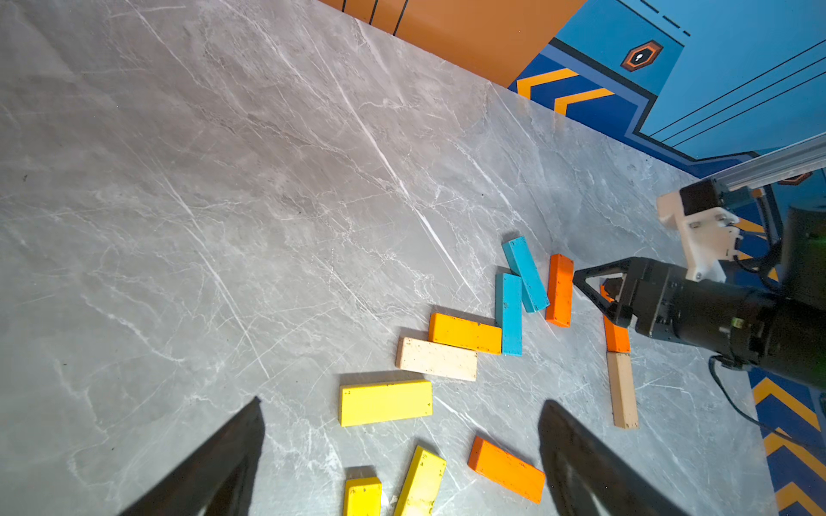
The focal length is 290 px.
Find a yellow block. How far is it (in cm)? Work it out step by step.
Position in the image: (400, 400)
Opposite edges: (340, 406), (432, 399)
Apparent size = √((432 - 340)² + (406 - 399)²) = 92 px
Actual size ≈ 8.8 cm
Distance from the camera = focal length × actual size / apparent size = 290 × 8.8 / 92 = 27.7 cm
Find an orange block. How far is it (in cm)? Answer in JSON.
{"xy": [491, 461], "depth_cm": 29.3}
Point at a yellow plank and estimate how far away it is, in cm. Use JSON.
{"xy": [457, 332], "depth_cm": 31.0}
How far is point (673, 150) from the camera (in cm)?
59.3
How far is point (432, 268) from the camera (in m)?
0.332
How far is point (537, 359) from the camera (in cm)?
36.0
